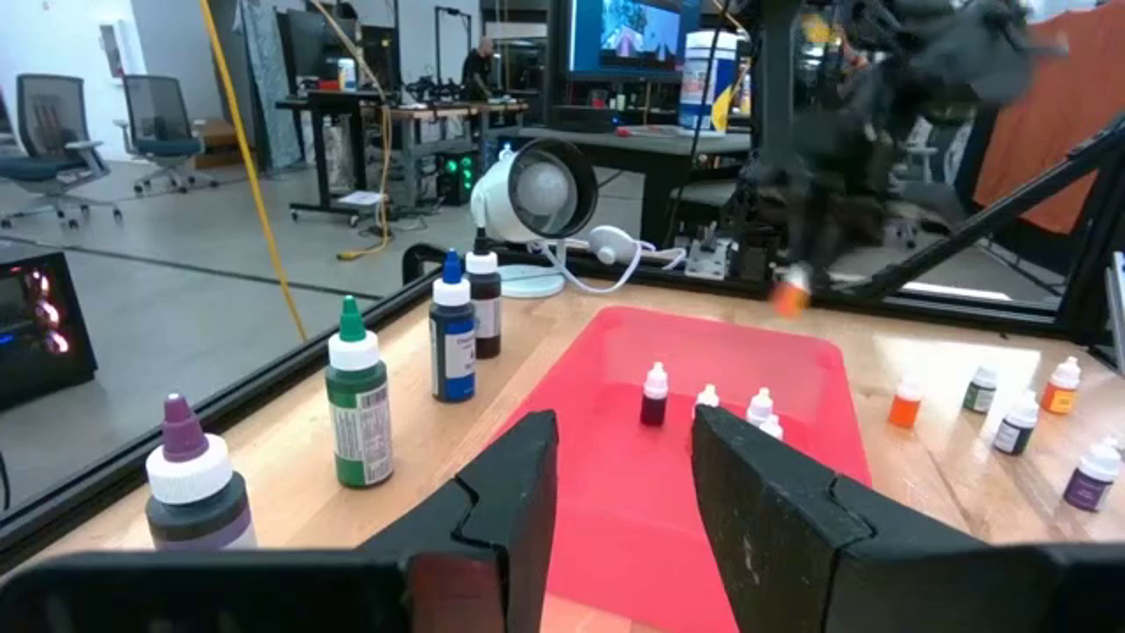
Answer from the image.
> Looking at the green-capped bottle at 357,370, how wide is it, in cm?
~3.2 centimeters
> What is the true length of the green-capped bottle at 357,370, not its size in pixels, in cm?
~11.6 centimeters
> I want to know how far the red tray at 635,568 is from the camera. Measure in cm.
~26.3 centimeters
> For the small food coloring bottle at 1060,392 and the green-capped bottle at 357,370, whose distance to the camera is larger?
the small food coloring bottle
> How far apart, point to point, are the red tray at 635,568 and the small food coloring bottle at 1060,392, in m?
~0.437 meters
